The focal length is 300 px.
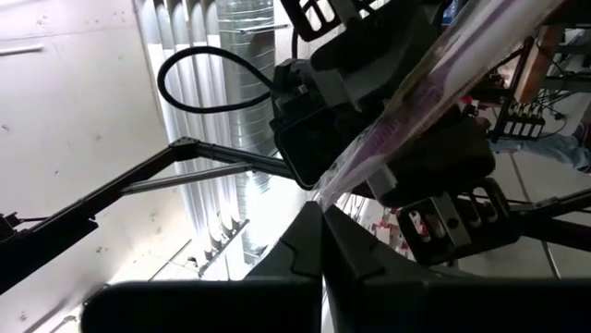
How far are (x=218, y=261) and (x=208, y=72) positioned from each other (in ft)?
5.262

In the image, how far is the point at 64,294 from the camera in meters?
2.029

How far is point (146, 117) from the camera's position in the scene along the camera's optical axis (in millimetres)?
2247

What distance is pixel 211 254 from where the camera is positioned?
2601 mm

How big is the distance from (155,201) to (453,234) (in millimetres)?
2729

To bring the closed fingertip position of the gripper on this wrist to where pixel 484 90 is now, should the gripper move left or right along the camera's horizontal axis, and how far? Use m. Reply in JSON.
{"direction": "right", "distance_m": 1.090}

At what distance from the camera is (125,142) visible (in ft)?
7.009

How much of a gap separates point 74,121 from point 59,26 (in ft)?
1.730

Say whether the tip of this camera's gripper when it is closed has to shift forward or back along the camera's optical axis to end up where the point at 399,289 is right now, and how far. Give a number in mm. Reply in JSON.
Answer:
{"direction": "back", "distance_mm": 62}

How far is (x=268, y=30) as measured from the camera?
8.580ft

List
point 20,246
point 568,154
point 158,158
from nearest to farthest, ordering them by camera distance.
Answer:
point 20,246 < point 158,158 < point 568,154

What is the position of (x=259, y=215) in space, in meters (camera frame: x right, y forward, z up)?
(-0.374, 3.299, -0.567)

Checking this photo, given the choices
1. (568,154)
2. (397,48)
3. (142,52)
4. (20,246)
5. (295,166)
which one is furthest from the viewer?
(142,52)

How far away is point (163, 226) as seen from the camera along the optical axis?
2.693 metres

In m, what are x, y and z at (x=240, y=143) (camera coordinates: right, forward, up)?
(-0.503, 2.827, 0.191)

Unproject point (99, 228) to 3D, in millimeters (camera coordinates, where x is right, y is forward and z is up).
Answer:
(-1408, 2155, -468)

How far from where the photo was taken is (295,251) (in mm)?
69

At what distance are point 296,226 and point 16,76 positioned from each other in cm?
207.0

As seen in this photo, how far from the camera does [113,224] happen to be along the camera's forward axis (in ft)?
7.358

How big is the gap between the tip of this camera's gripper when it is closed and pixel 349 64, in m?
0.092

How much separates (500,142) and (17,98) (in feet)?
8.770

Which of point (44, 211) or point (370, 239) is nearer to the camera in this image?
point (370, 239)

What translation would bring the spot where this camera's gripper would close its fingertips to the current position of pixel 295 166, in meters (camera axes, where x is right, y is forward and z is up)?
(-0.010, 0.095, 0.017)

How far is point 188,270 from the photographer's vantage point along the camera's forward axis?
272.1cm

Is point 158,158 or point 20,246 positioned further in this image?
point 158,158

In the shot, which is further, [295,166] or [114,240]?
[114,240]

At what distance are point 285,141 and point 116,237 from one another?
2.563 metres
